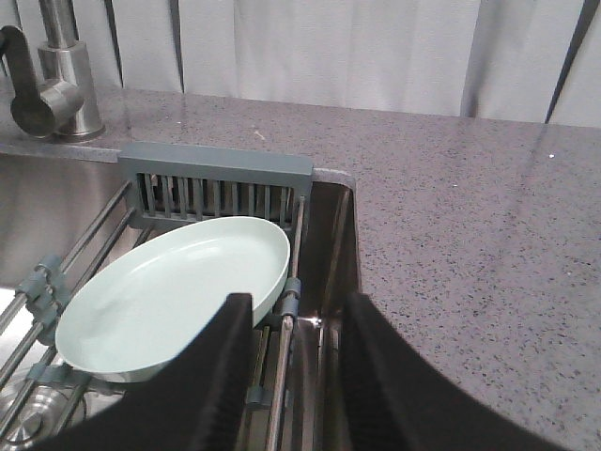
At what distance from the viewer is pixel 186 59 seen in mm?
600

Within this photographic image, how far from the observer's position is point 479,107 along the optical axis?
62.7 cm

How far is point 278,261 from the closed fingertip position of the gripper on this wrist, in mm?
248

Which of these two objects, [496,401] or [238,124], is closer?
[496,401]

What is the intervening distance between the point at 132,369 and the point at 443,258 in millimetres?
237

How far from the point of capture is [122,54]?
23.99 inches

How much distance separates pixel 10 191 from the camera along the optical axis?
51.0 centimetres

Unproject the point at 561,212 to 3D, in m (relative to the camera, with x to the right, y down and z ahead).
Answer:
(0.237, -0.001, 0.421)

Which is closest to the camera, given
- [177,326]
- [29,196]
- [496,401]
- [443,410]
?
[443,410]

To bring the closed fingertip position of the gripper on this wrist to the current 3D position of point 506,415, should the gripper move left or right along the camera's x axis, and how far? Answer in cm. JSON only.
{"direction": "right", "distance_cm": 10.7}

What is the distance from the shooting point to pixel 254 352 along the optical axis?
0.331 meters

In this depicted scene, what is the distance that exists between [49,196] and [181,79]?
0.229m

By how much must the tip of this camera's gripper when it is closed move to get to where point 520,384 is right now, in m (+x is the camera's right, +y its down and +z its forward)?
(0.123, 0.065, 0.138)

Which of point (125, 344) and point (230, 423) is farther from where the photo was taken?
point (125, 344)

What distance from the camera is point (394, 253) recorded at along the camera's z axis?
1.187 feet

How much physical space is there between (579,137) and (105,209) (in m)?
0.553

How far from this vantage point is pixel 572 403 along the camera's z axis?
0.812ft

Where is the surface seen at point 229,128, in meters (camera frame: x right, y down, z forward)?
(-0.084, -0.102, 0.548)

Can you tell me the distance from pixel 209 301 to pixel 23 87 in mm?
261

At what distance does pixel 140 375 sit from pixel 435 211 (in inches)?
10.84

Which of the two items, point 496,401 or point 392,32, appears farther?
point 392,32

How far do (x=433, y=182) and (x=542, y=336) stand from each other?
20.6cm

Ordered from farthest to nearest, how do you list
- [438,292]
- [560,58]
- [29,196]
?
[560,58] > [29,196] > [438,292]

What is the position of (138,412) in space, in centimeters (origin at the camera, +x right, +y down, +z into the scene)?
(-2.3, 2.8, 6.5)

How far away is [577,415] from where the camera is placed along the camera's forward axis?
0.791 feet

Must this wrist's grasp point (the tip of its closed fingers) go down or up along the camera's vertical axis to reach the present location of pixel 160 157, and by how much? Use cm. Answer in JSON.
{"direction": "up", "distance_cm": 8.8}

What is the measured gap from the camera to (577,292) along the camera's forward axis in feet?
1.067
